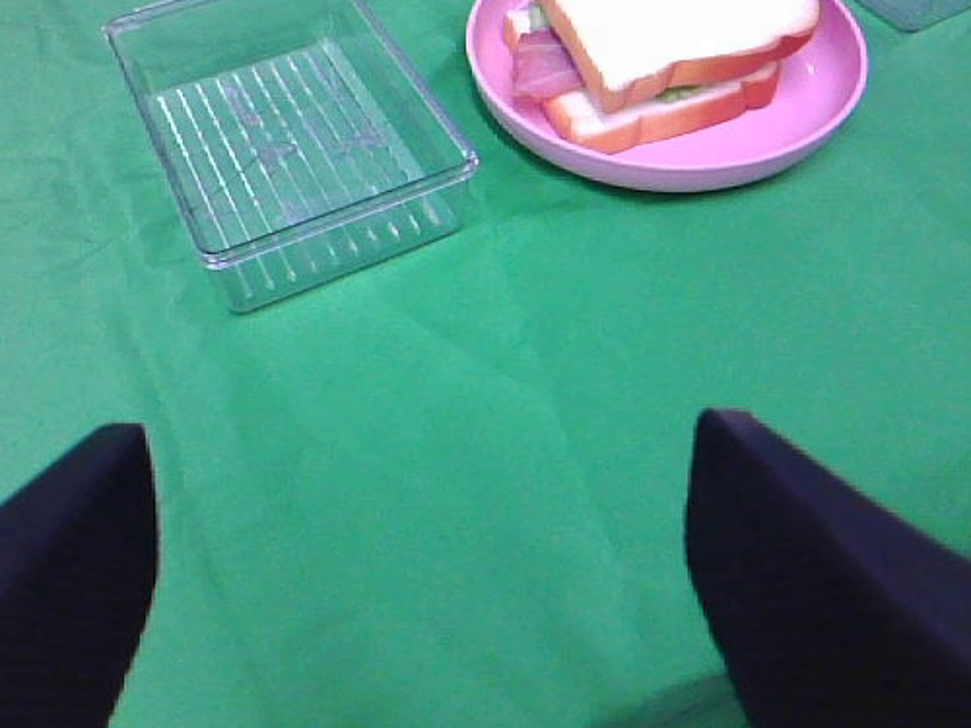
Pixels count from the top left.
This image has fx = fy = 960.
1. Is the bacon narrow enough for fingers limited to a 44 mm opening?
yes
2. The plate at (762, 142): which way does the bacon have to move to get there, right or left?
right
